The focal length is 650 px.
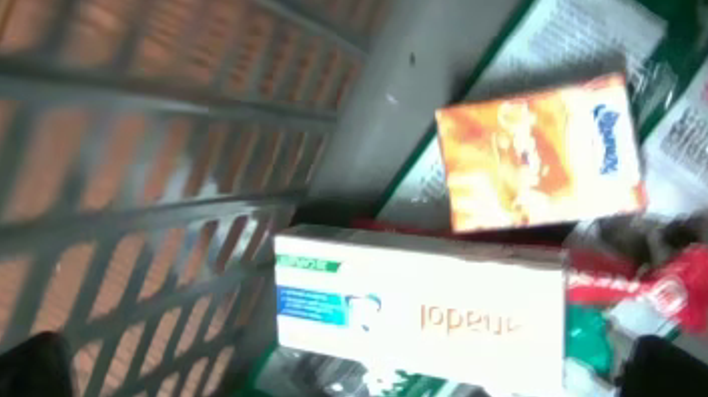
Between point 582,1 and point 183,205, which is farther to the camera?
point 582,1

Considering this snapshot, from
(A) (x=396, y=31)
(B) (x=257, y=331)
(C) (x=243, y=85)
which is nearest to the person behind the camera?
(C) (x=243, y=85)

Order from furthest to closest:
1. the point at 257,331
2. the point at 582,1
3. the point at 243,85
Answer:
the point at 257,331, the point at 582,1, the point at 243,85

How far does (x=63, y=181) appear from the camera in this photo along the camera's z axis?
156 mm

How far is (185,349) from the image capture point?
271 millimetres

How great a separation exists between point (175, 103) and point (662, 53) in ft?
0.658

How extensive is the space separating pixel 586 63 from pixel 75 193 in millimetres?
212

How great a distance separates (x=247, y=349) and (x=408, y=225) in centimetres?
10.0

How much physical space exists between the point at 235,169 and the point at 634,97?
16.7 cm

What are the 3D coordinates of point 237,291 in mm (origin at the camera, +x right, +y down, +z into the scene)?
(-51, 41, 291)

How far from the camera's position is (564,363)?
26.6cm

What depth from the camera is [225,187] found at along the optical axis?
23.5cm

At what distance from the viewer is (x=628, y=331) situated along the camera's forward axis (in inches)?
11.11

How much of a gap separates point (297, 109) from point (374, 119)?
0.191ft

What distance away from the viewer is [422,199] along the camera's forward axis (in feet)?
0.991

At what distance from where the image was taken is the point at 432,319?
0.888ft

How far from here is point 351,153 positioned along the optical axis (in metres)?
0.310

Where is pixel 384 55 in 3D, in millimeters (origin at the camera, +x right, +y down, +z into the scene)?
(14, -67, 301)

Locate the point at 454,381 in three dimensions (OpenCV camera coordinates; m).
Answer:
(0.044, 0.081, 0.299)

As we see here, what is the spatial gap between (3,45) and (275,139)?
5.52 inches

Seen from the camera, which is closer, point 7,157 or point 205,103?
point 7,157

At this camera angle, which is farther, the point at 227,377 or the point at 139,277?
the point at 227,377

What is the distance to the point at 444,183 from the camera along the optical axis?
298mm
